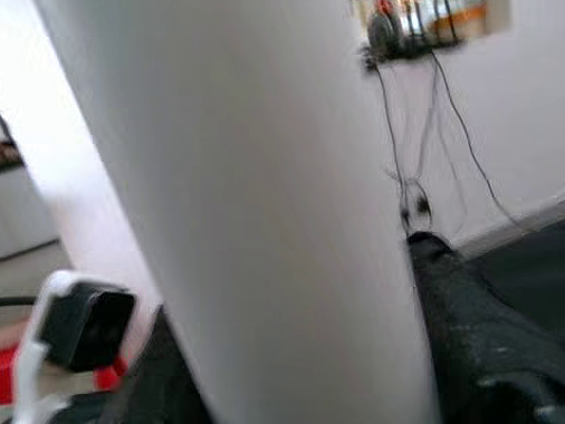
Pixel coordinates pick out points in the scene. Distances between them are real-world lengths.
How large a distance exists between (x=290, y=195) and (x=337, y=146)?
10mm

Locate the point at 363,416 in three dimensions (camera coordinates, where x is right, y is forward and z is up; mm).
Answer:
(10, 57, -26)

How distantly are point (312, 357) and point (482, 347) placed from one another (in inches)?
0.85

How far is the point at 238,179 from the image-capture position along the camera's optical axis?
6.2 cm

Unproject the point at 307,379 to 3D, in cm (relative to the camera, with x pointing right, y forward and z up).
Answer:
(0.3, 5.6, -2.1)

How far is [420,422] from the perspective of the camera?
0.199 feet

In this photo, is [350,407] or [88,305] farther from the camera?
[88,305]

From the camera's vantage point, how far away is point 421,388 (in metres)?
0.062

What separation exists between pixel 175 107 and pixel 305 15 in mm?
21

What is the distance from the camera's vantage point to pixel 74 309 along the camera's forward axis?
22.0 centimetres

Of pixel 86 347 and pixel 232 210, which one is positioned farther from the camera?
pixel 86 347

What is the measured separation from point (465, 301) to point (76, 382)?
0.738ft

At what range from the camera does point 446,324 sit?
0.205 ft

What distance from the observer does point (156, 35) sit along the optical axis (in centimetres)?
5.7

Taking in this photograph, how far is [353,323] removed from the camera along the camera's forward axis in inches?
2.25

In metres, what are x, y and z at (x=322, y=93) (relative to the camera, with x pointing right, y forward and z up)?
(0.006, 0.063, 0.016)

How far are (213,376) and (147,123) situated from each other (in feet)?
0.116

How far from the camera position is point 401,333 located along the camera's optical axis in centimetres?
6.1

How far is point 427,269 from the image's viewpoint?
2.99 inches

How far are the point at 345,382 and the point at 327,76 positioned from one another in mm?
41
